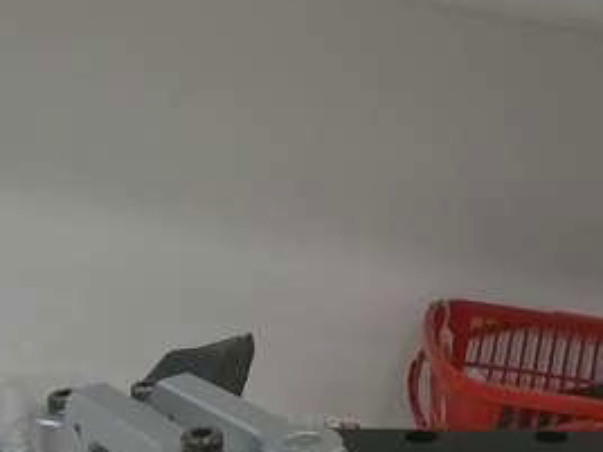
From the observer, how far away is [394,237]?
654 millimetres

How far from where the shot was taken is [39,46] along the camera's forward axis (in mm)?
652

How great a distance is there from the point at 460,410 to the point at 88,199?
0.321m

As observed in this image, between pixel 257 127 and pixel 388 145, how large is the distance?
0.096 metres

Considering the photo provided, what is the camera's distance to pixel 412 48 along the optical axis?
24.68 inches

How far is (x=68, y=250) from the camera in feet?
2.226

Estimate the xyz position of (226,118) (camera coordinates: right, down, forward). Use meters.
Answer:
(-0.053, -0.079, 0.649)

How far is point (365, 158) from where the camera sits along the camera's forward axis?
64.5 cm

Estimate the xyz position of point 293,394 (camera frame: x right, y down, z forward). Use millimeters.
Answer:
(-4, 125, 681)

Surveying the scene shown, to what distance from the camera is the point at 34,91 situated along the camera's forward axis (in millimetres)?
659

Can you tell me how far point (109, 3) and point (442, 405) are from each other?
1.195ft

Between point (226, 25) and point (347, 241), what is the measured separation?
0.180 meters

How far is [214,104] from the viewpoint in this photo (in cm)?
64.8

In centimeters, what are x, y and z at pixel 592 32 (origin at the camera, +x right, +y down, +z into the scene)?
(20.3, -13.5, 59.0)

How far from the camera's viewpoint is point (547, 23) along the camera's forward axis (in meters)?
0.572

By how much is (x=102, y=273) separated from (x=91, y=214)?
4.4 centimetres

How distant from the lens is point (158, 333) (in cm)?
68.4

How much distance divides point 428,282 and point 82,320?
0.846ft
